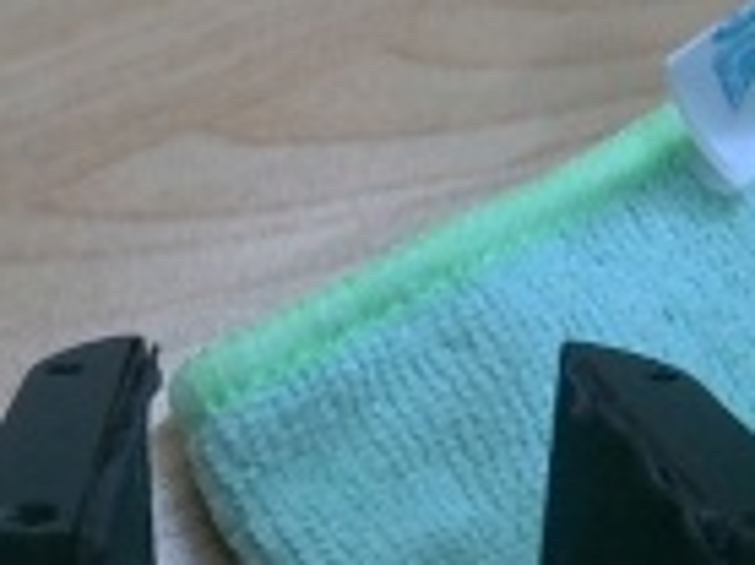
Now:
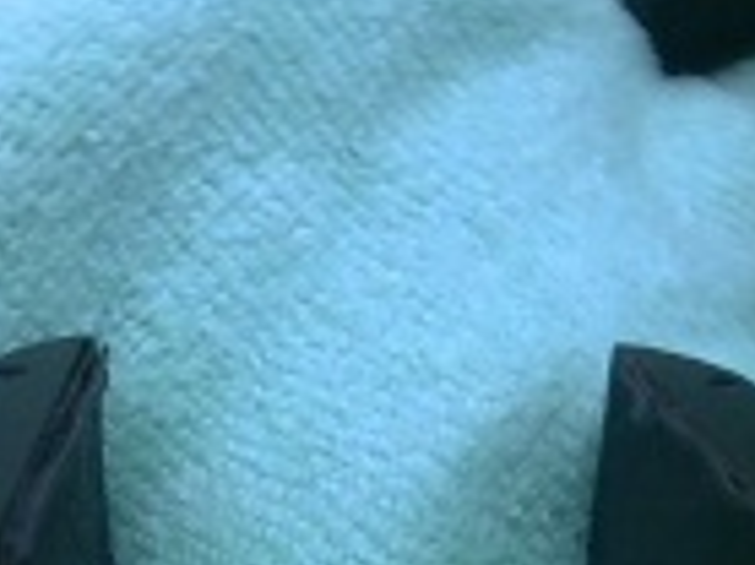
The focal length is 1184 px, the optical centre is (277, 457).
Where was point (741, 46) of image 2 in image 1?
moved
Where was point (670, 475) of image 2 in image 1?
on the gripper
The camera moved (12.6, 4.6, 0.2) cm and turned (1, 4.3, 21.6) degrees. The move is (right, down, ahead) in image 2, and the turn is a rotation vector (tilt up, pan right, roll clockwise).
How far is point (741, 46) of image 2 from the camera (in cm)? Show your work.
Match in image 1: it moved, so can't triangulate
Depth by eye: about 14.1 cm
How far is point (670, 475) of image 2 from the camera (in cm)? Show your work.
Match in image 1: it moves with the camera, so can't triangulate
Depth by eye: about 8.3 cm
